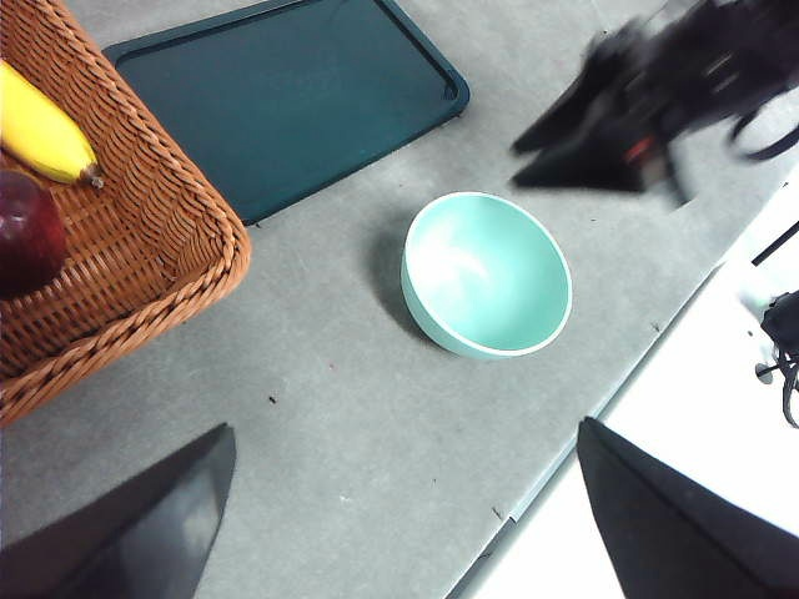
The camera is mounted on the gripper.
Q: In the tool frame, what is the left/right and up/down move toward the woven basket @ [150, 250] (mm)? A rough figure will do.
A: It's 158 millimetres to the left and 21 millimetres down.
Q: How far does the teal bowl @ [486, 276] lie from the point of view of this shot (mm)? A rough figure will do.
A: Estimated at 441 millimetres.
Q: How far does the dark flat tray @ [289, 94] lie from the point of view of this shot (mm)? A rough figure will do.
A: Estimated at 441 millimetres.
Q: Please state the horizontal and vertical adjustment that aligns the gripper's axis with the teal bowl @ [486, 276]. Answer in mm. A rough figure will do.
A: The in-plane displacement from the gripper axis to the teal bowl @ [486, 276] amounts to 59 millimetres to the right and 66 millimetres down.
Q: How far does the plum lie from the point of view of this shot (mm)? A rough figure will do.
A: Estimated at 272 millimetres.
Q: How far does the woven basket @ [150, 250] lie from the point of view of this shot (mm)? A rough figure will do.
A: Estimated at 345 millimetres.
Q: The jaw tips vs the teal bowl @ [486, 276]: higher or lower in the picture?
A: The jaw tips are lower in the picture.
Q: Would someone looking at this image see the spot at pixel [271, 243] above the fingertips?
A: Yes.
